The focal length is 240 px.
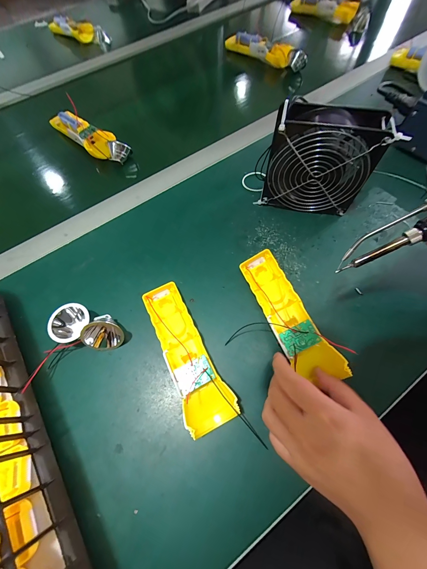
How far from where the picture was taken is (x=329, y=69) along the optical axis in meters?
0.701

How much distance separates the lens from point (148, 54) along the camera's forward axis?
85.4 centimetres

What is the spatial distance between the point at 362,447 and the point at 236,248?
243 millimetres

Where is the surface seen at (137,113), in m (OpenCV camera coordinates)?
(-0.344, -0.772, 1.100)

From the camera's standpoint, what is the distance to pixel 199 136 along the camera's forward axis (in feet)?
3.574

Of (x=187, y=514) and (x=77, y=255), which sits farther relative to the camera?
(x=77, y=255)

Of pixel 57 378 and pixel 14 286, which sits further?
pixel 14 286

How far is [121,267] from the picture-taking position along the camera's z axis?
0.333 metres

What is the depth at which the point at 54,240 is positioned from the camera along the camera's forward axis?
14.10 inches

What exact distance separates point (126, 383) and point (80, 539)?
12.8cm

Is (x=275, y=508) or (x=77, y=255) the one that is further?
(x=77, y=255)

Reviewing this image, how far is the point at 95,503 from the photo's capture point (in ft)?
0.739

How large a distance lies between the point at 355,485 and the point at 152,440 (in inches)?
7.10

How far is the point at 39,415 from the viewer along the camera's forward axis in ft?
0.832

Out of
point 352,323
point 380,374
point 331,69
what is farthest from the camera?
point 331,69

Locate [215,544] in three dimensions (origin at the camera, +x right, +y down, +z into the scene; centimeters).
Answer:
(0.2, 22.6, 21.2)

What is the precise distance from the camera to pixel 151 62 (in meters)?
0.873

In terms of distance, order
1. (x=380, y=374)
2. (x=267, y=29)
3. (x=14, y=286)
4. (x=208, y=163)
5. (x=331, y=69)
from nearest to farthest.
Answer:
1. (x=380, y=374)
2. (x=14, y=286)
3. (x=208, y=163)
4. (x=331, y=69)
5. (x=267, y=29)

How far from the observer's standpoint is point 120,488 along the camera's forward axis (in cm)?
23.0

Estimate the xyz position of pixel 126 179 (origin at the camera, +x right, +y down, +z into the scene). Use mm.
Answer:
(-161, -194, 451)

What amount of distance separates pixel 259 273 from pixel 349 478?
20.6cm

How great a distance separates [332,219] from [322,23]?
64.1cm
